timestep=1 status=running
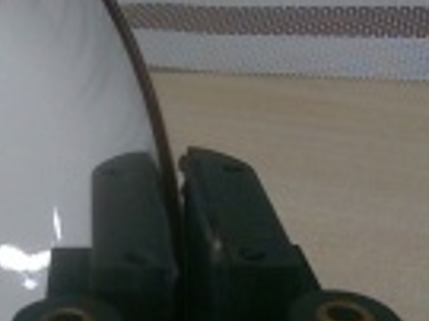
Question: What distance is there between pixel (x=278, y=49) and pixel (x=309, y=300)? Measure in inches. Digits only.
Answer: 6.5

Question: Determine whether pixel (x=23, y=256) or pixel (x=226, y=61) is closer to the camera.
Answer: pixel (x=23, y=256)

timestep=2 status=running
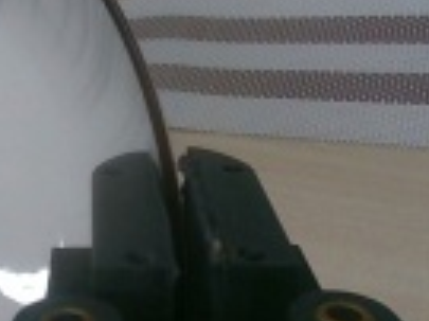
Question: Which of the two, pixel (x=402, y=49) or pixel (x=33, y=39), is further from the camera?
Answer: pixel (x=402, y=49)

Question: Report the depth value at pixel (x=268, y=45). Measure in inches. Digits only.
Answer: 10.1

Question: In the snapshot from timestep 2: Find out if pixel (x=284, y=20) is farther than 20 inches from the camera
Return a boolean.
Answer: False

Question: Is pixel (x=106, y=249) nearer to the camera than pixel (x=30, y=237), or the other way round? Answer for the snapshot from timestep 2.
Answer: pixel (x=106, y=249)

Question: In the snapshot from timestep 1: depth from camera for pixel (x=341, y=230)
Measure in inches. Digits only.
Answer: 7.8

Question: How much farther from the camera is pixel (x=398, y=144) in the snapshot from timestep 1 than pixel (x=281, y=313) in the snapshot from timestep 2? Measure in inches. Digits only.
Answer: 5.0

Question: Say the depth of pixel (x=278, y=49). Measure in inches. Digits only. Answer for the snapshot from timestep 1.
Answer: 9.1

